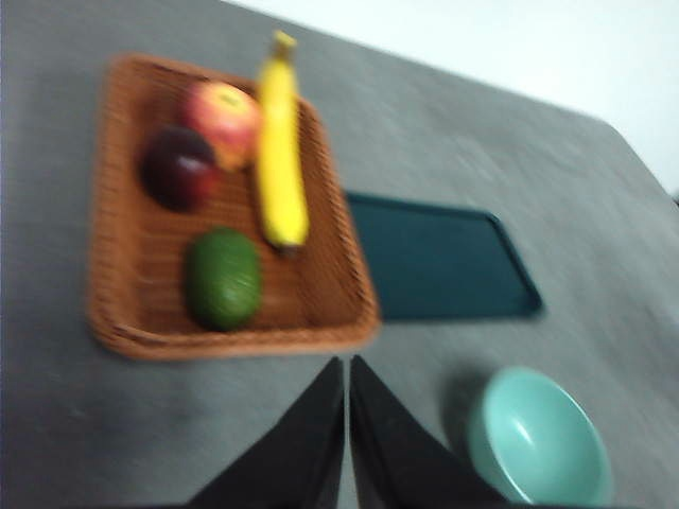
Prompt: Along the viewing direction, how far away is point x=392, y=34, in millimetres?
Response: About 790 mm from the camera.

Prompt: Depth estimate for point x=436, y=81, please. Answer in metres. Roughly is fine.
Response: Around 0.83 m.

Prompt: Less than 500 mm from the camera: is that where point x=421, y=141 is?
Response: No.

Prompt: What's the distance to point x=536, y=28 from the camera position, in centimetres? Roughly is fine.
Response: About 85 cm from the camera.

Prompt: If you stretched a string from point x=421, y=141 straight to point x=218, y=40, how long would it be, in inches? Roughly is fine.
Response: It comes to 12 in.

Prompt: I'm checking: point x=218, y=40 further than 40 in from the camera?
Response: No.

